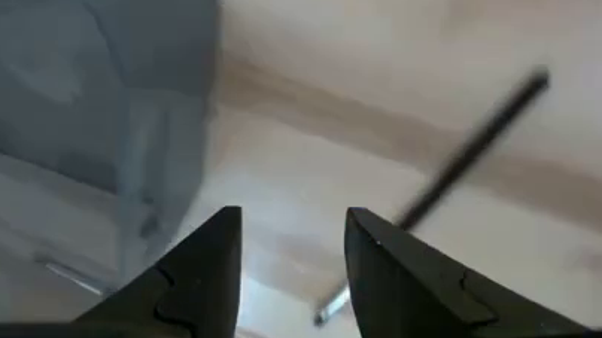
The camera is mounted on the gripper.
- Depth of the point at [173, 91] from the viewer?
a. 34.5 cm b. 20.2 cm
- b
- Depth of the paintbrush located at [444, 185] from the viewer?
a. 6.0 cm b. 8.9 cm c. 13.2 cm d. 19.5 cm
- d
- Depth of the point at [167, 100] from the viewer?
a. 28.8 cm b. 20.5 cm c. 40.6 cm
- b
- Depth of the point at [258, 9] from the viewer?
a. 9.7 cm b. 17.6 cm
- b
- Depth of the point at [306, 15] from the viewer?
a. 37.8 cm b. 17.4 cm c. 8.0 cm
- b
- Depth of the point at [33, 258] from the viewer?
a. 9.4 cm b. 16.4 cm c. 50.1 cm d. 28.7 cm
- d
